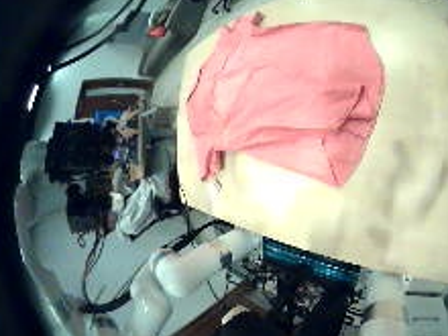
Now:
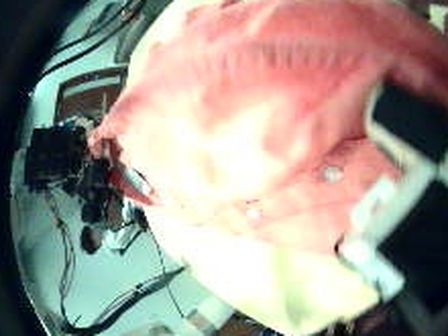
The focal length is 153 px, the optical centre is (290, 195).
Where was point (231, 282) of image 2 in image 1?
[260, 184]
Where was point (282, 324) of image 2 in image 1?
[299, 222]
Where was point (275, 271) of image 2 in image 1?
[299, 143]
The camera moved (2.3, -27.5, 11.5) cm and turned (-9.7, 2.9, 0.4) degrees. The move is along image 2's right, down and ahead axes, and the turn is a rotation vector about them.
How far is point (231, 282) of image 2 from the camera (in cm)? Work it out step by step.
In image 1: (260, 184)
Lens distortion: too large to triangulate
Estimated depth ≈ 27.9 cm
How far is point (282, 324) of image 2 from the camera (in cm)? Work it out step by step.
In image 1: (299, 222)
Lens distortion: too large to triangulate
Estimated depth ≈ 26.8 cm
